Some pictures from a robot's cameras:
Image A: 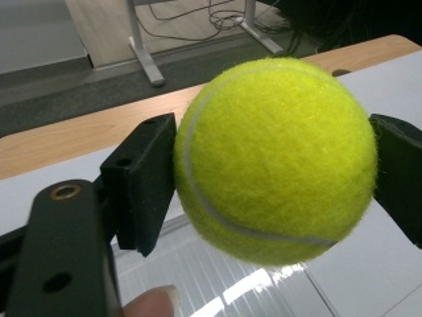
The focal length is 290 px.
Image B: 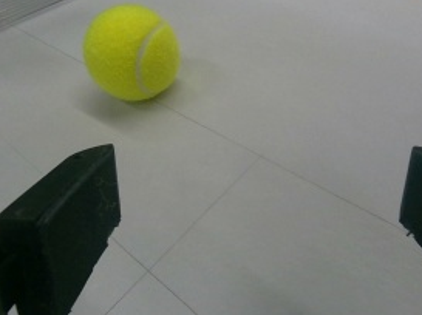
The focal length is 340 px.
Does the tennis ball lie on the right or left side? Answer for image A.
Right
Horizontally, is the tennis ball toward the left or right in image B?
Left
